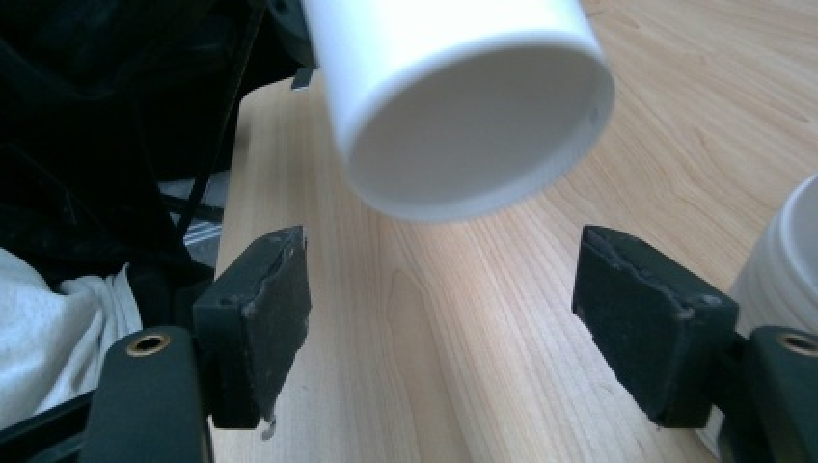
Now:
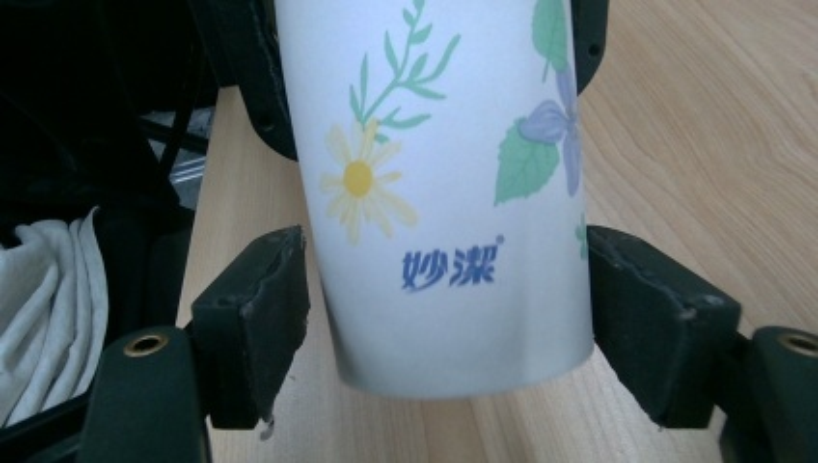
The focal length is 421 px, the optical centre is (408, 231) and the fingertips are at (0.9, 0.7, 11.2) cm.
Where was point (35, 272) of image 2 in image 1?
[86, 315]
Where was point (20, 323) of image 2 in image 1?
[79, 354]
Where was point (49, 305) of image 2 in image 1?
[97, 343]
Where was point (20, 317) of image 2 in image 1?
[78, 350]
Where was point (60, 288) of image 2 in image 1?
[105, 329]
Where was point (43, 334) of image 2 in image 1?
[94, 366]
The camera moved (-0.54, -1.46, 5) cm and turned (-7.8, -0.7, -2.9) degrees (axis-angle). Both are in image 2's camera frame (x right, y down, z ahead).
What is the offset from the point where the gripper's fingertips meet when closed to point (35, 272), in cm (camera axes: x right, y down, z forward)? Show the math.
In image 1: (86, 315)
Lens distortion: small
Without the rotation = (86, 315) rotated by (7.8, 0.7, 2.9) degrees = (96, 240)
Shift in x = 96 - 35 = 61 px
Pixels from centre = 96 - 408 = -312 px
Depth = (focal length · move right - pixels from centre · move ahead) / shift = (421 · (-0.54) - (-312) · 5) / 61 = (-227.34 - (-1560)) / 61 = 1332.66 / 61 = 21.8 cm
Right of the camera ≈ -19.5 cm
Down from the camera ≈ 2.2 cm
Offset = (right, down, depth) - fingertips = (-19.5, 2.2, 21.8) - (0.9, 0.7, 11.2) = (-20.4, 1.5, 10.6) cm
Between the fingers? no
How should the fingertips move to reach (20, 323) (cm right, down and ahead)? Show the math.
In image 1: (79, 354)
Lens distortion: small
Without the rotation = (79, 354) rotated by (7.8, 0.7, 2.9) degrees = (92, 277)
Shift in x = 92 - 20 = 72 px
Pixels from centre = 92 - 408 = -316 px
Depth = (focal length · move right - pixels from centre · move ahead) / shift = (421 · (-0.54) - (-316) · 5) / 72 = (-227.34 - (-1580)) / 72 = 1352.66 / 72 = 18.8 cm
Right of the camera ≈ -17.5 cm
Down from the camera ≈ 4.1 cm
Offset = (right, down, depth) - fingertips = (-17.5, 4.1, 18.8) - (0.9, 0.7, 11.2) = (-18.4, 3.4, 7.6) cm
Between the fingers? no
